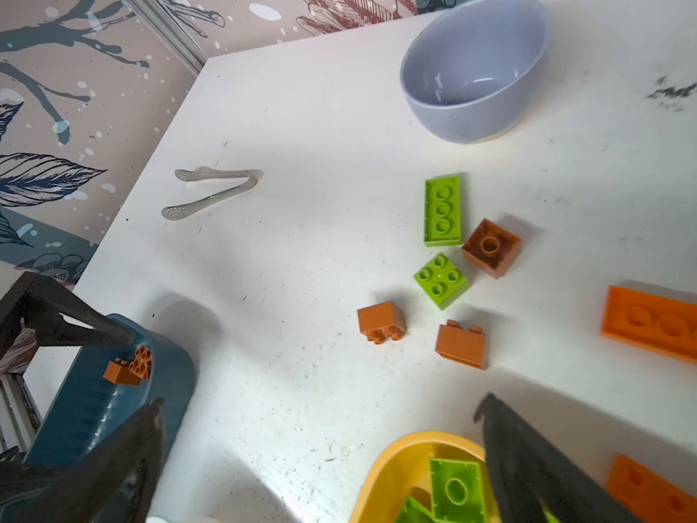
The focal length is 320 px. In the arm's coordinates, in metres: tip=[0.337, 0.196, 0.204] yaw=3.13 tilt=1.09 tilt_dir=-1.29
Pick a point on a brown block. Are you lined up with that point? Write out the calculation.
Brown block: at (460, 345)
Spot straight below the gripper: (426, 427)
Gap right in the image: about 0.023 m
Gap up in the image: about 0.047 m
Image right, in the arm's axes = (cos(yaw), sin(yaw)) = (cos(3.13), sin(3.13)) = (-1.000, 0.012)
Image up, in the arm's axes = (-sin(yaw), cos(yaw)) = (-0.012, -1.000)
Move = gap right * image right + gap up * image up = 0.023 * (-1.000, 0.012) + 0.047 * (-0.012, -1.000) = (-0.024, -0.047) m
New position = tip + move = (0.337, 0.196) + (-0.024, -0.047) = (0.313, 0.149) m
Length of the move = sqrt((-0.024)^2 + (-0.047)^2) = 0.053 m
Lined up (within 0.02 m)? 0.053 >= 0.02, so no
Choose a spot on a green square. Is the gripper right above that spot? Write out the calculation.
Green square: at (456, 498)
Spot straight below the gripper: (426, 427)
Gap right in the image: about 0.001 m
Gap up in the image: about -0.035 m
Image right, in the arm's axes = (cos(yaw), sin(yaw)) = (cos(3.13), sin(3.13)) = (-1.000, 0.012)
Image up, in the arm's axes = (-sin(yaw), cos(yaw)) = (-0.012, -1.000)
Move = gap right * image right + gap up * image up = 0.001 * (-1.000, 0.012) + (-0.035) * (-0.012, -1.000) = (-0.001, 0.035) m
New position = tip + move = (0.337, 0.196) + (-0.001, 0.035) = (0.336, 0.231) m
Length of the move = sqrt((-0.001)^2 + 0.035^2) = 0.035 m
Lined up (within 0.02 m)? 0.035 >= 0.02, so no
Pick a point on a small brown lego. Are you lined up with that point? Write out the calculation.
Small brown lego: at (380, 319)
Spot straight below the gripper: (426, 427)
Gap right in the image: about -0.033 m
Gap up in the image: about 0.074 m
Image right, in the arm's axes = (cos(yaw), sin(yaw)) = (cos(3.13), sin(3.13)) = (-1.000, 0.012)
Image up, in the arm's axes = (-sin(yaw), cos(yaw)) = (-0.012, -1.000)
Move = gap right * image right + gap up * image up = -0.033 * (-1.000, 0.012) + 0.074 * (-0.012, -1.000) = (0.032, -0.074) m
New position = tip + move = (0.337, 0.196) + (0.032, -0.074) = (0.369, 0.122) m
Length of the move = sqrt(0.032^2 + (-0.074)^2) = 0.081 m
Lined up (within 0.02 m)? 0.081 >= 0.02, so no
